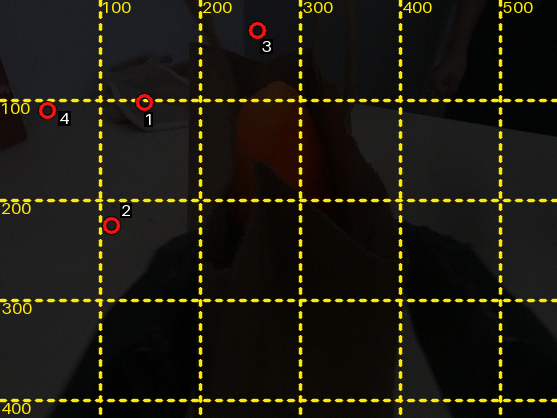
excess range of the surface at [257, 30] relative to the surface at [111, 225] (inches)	23.5
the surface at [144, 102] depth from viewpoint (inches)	19.7
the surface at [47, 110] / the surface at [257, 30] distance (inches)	22.6
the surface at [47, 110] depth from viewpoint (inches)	20.7
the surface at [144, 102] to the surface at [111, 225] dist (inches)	10.5
